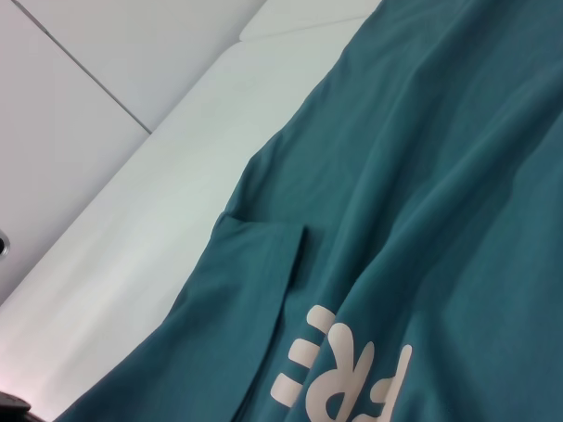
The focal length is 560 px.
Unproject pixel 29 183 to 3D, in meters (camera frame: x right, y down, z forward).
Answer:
(-0.325, -0.036, 0.730)

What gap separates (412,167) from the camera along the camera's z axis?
35.9cm

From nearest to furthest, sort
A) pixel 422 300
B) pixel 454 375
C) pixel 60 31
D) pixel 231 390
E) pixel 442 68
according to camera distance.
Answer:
pixel 454 375, pixel 422 300, pixel 231 390, pixel 442 68, pixel 60 31

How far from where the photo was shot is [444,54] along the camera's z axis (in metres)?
0.40

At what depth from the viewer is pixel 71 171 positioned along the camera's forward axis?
756 mm

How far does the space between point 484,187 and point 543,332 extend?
9.6 centimetres

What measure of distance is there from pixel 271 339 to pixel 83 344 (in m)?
0.24

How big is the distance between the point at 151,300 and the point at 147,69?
41.6 centimetres

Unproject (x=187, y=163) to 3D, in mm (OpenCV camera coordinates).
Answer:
(-106, -53, 634)

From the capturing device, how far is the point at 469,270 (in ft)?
0.93

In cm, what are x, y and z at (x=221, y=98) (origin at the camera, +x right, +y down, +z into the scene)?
(-7.6, -14.1, 70.5)

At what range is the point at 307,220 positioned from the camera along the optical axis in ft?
1.31

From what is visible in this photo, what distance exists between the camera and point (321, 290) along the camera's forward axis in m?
0.32

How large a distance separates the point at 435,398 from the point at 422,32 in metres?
0.33

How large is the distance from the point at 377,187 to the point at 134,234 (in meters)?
0.33

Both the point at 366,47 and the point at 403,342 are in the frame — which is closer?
the point at 403,342

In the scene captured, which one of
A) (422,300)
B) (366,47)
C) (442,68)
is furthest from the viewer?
(366,47)

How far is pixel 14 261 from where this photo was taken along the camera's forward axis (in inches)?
28.97

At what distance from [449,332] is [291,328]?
0.337 feet

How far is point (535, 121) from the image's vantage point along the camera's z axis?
317 mm

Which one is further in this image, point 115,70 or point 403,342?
point 115,70

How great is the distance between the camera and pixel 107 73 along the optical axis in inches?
29.95

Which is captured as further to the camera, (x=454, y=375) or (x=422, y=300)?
(x=422, y=300)
